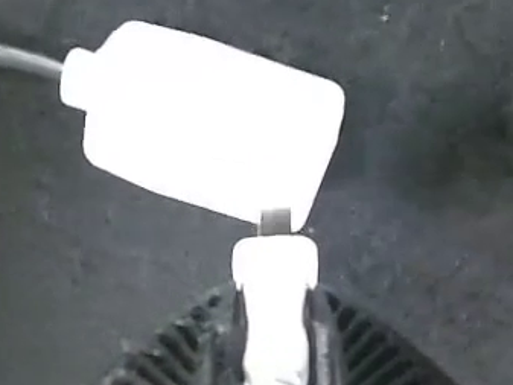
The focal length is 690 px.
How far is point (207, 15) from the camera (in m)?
0.140
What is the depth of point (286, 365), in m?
0.123
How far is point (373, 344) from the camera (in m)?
0.114
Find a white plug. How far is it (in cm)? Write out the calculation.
Location: (224, 130)
Edges: (63, 76), (328, 164)
Size in the image = sqrt((328 - 63)^2 + (164 - 76)^2) = 279 px
True size: about 5.8 cm
Distance = focal length * true size / size in the image = 690 * 5.8 / 279 = 14.3 cm
